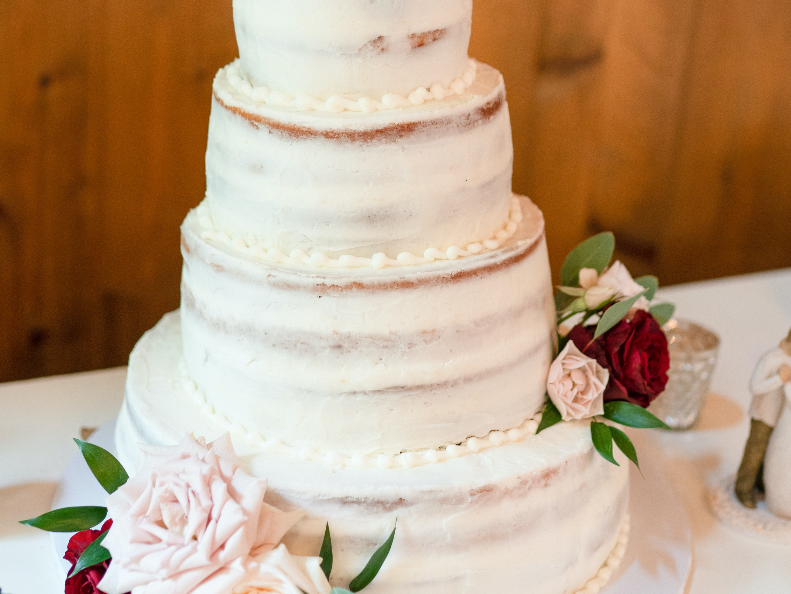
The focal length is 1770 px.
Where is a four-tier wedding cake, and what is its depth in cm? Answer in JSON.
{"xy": [377, 259], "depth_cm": 111.0}
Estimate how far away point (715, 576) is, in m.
1.243
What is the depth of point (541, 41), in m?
1.687
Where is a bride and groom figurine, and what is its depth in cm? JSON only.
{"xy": [785, 420], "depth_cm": 128.7}
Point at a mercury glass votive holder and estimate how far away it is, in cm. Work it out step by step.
Location: (686, 372)
Edge pixels: (676, 428), (696, 322)
Apparent span = sqrt((696 - 676)**2 + (428 - 322)**2) = 108 px
True span ~ 8.6 cm
Depth = focal length * true span / apparent span = 1770 * 8.6 / 108 = 140.9 cm
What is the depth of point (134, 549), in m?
1.034
